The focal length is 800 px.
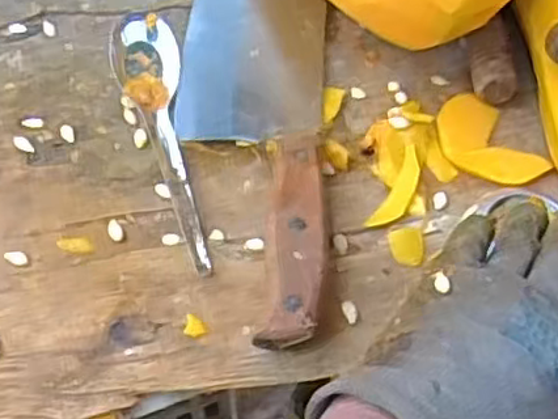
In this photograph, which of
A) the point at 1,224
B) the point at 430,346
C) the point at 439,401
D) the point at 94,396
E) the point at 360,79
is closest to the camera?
the point at 439,401

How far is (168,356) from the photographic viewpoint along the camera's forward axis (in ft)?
1.251

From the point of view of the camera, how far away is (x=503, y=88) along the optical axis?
0.466 m

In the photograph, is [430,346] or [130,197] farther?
[130,197]

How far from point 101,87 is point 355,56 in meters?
0.157

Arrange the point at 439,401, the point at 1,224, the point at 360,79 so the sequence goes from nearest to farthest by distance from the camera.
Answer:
1. the point at 439,401
2. the point at 1,224
3. the point at 360,79

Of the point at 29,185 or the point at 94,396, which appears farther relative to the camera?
the point at 29,185

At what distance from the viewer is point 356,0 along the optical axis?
42.9cm

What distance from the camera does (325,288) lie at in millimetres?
391

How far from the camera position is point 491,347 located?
0.308m

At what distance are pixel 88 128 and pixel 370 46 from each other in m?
0.182

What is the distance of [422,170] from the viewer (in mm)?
451

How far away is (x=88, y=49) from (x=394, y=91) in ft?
0.617

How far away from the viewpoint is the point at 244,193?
436 millimetres

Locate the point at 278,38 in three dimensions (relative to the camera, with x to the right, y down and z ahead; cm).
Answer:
(0.0, -10.5, 49.3)

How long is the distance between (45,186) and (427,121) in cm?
21.6

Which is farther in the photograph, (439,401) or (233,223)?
(233,223)

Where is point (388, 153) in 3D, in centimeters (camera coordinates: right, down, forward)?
(6.2, -3.1, 45.3)

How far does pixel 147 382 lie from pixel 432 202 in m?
0.182

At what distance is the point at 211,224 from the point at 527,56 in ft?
0.702

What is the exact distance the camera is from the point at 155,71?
46.7 centimetres

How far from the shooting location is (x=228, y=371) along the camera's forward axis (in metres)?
0.380

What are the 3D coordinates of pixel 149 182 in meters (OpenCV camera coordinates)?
(-0.070, -0.015, 0.433)
